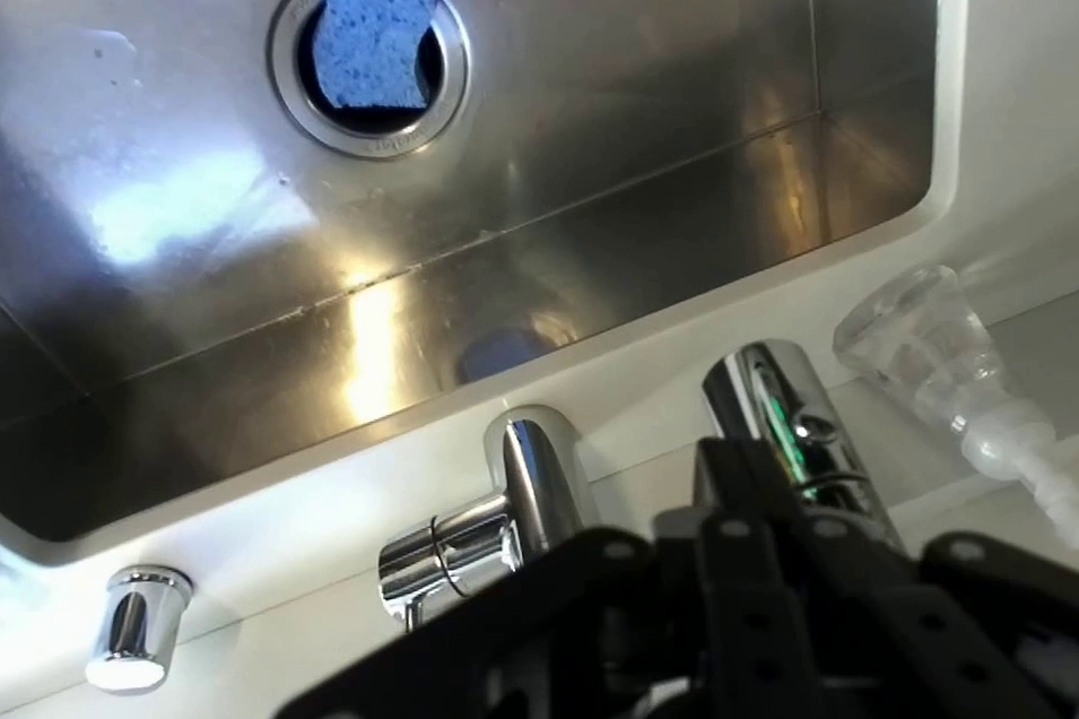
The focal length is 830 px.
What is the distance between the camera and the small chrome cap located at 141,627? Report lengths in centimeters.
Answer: ~46.9 centimeters
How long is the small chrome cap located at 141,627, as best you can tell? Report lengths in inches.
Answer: ~2.8 inches
